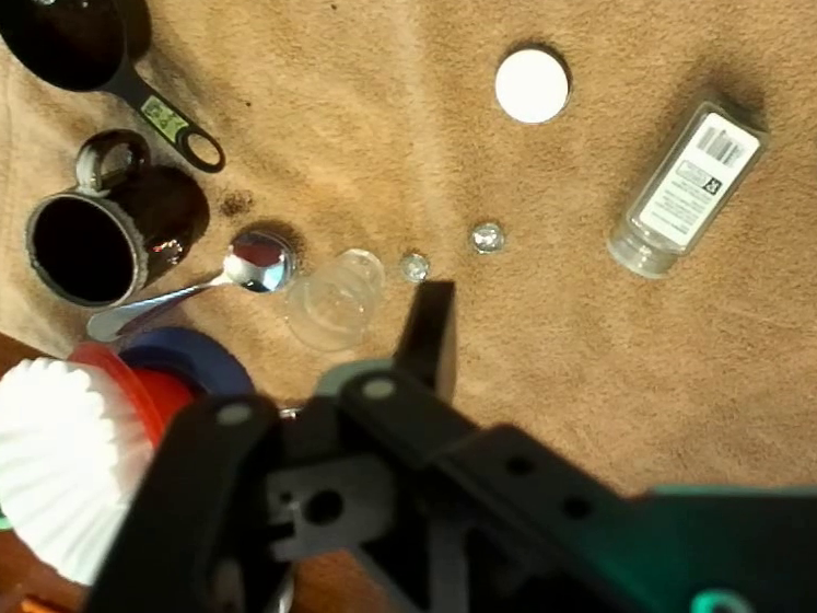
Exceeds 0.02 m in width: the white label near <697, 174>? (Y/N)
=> Y
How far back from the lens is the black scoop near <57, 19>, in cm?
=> 51 cm
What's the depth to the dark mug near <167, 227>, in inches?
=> 20 in
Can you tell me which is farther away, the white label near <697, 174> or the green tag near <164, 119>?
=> The green tag
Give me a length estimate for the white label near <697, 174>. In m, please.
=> 0.07 m
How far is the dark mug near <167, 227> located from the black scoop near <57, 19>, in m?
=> 0.15 m
